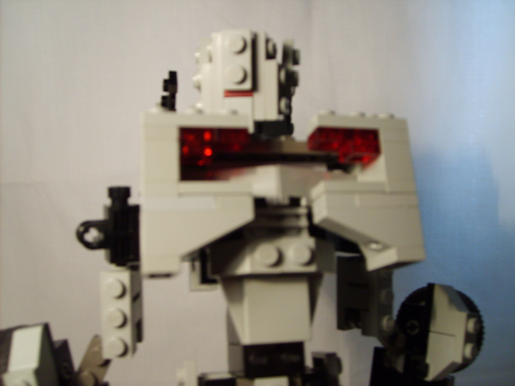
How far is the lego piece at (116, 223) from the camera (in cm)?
14.3
